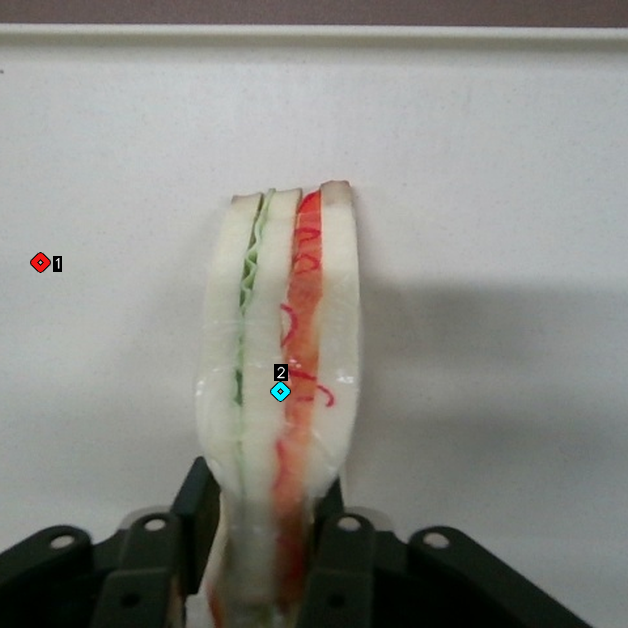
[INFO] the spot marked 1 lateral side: left
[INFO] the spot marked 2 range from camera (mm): 136
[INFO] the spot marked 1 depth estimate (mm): 212
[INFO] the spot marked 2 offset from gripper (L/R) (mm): right by 5
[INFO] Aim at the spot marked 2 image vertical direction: up
